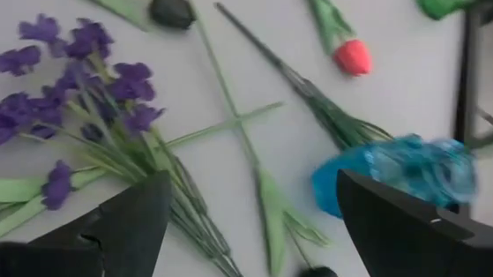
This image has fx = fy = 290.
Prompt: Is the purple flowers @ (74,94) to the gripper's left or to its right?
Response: Left, that's it.

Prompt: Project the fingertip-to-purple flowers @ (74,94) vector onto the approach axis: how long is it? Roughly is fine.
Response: The purple flowers @ (74,94): 11 cm.

